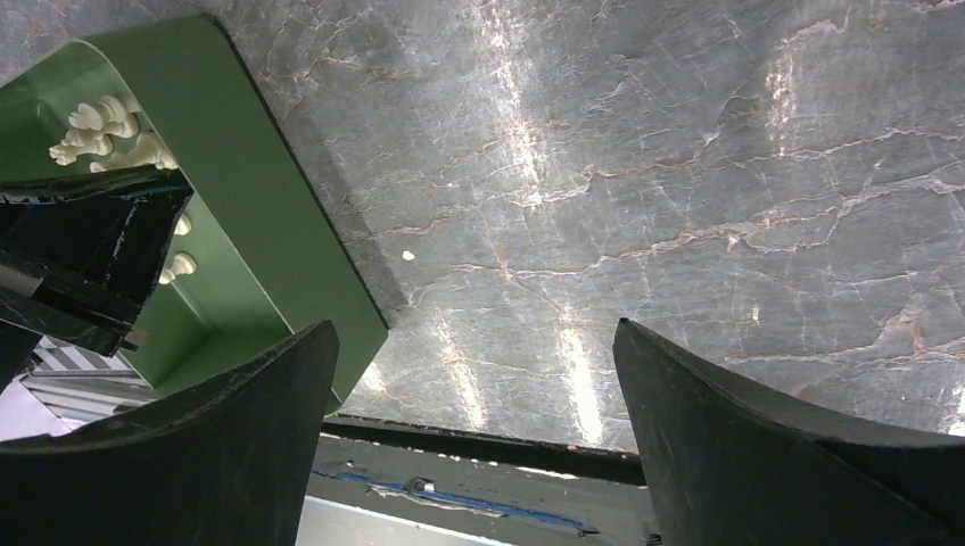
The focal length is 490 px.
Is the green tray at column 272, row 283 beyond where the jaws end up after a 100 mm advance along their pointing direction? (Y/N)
N
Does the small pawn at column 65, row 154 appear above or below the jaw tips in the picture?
In the picture, the small pawn at column 65, row 154 is above the jaw tips.
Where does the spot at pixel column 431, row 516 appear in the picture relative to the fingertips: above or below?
In the picture, the spot at pixel column 431, row 516 is below the fingertips.
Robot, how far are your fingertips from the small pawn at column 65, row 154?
11.1 in away.
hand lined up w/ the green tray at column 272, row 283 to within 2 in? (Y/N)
N
